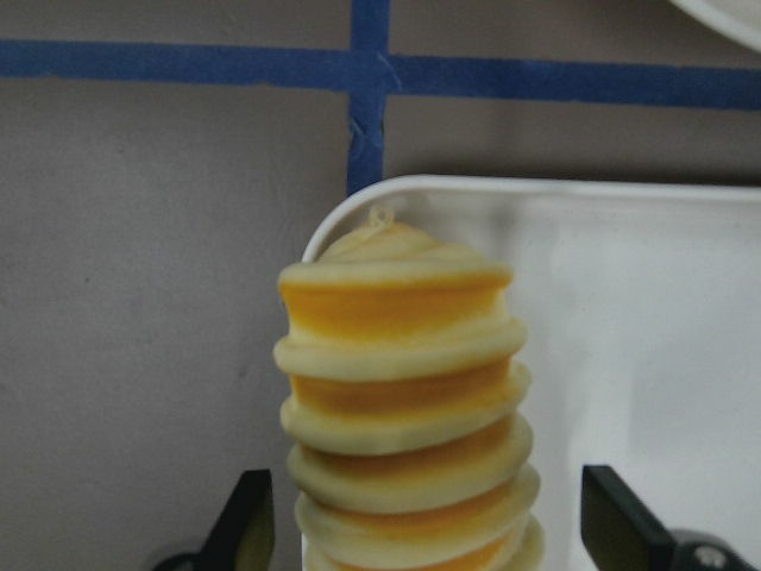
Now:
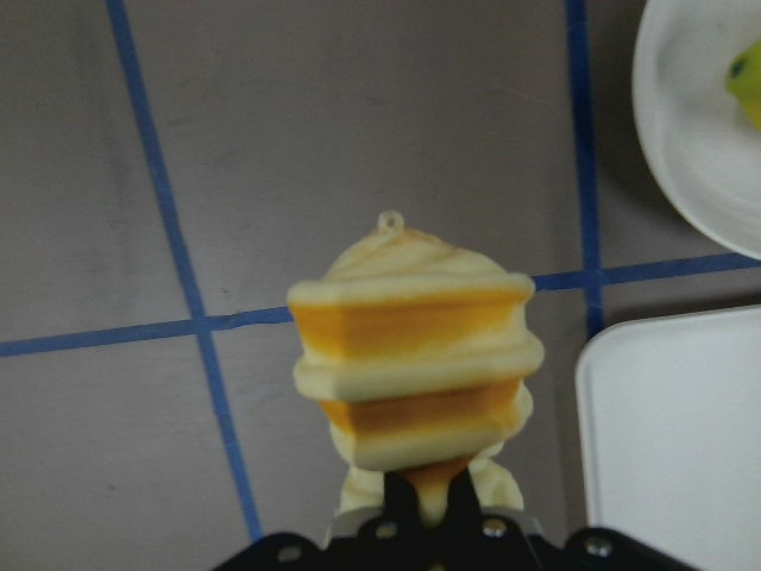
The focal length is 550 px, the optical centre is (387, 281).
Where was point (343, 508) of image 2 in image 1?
moved
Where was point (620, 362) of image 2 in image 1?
hidden
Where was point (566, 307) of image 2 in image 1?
[310, 131]
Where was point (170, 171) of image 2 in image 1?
out of view
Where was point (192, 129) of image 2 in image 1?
out of view
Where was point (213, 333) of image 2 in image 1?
out of view
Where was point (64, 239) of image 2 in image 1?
out of view
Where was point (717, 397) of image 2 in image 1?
[593, 383]
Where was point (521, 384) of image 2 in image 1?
moved
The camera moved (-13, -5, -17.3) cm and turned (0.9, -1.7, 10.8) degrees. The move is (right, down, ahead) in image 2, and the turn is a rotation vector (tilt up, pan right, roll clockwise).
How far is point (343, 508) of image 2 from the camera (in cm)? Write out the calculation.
Match in image 1: it moved, so can't triangulate
Depth by eye ≈ 14.4 cm
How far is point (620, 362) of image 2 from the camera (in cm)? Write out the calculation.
Match in image 1: hidden, so can't triangulate
Depth by eye ≈ 33.1 cm
